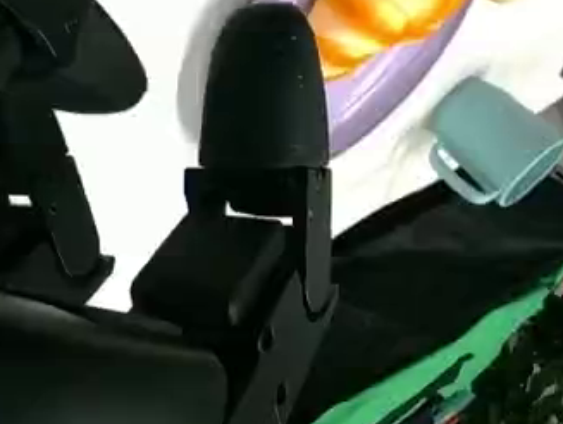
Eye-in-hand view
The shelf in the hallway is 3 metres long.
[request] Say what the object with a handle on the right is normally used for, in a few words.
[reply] Holding drinks
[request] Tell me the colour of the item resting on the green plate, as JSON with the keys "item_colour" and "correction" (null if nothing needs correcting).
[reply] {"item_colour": "orange", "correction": "The plate is purple, not green."}
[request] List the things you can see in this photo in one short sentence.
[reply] A black gripper, a purple plate with a shiny orange item on it, a teal mug, and some black and green material are in view.
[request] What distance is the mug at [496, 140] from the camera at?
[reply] 56.7 cm
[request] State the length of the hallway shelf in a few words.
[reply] 3 metres
